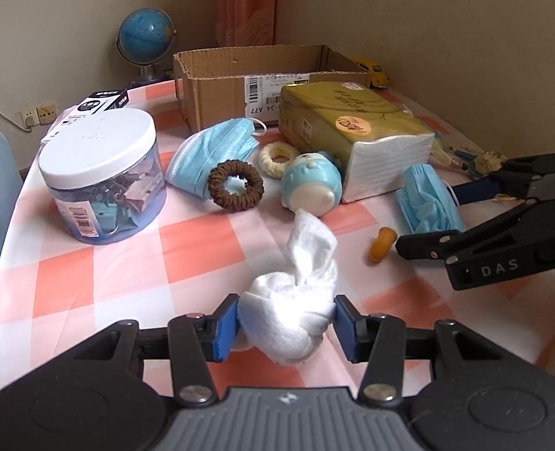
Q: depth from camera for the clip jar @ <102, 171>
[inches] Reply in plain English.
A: Seen from the camera, the clip jar @ <102, 171> lies at a depth of 7.2 inches.
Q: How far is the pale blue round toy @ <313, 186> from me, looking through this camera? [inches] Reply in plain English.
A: The camera sees the pale blue round toy @ <313, 186> at a depth of 8.6 inches.
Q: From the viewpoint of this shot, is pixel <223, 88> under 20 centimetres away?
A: No
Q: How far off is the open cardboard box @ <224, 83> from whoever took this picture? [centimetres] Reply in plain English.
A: From the viewpoint of this photo, the open cardboard box @ <224, 83> is 29.3 centimetres away.
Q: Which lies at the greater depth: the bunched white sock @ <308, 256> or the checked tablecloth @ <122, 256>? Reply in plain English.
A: Of the pair the bunched white sock @ <308, 256> and the checked tablecloth @ <122, 256>, the one farther out is the checked tablecloth.
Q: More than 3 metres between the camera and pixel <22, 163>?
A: No
